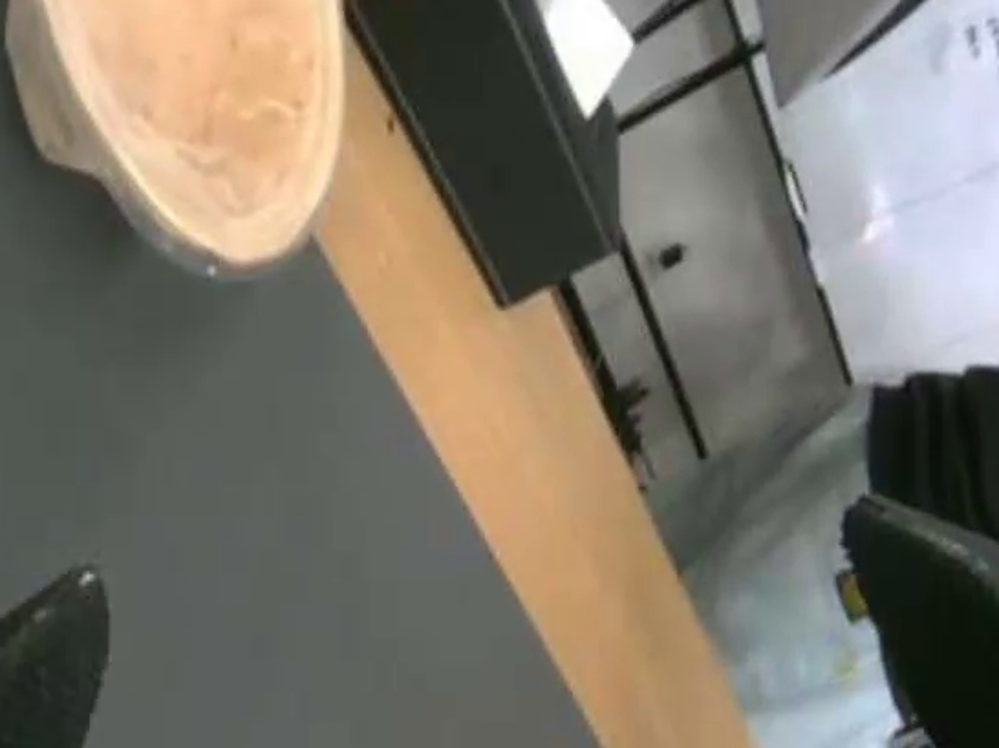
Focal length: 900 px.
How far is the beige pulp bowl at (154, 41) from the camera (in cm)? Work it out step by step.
Physical size ≈ 13.7 cm
Edge pixels: (6, 47), (348, 35)
Apparent size = √((348 - 6)² + (47 - 35)²) = 342 px
Depth = focal length × physical size / apparent size = 900 × 13.7 / 342 = 36.1 cm
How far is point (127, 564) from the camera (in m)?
0.313
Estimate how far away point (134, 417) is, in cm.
33.0
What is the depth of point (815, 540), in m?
1.133
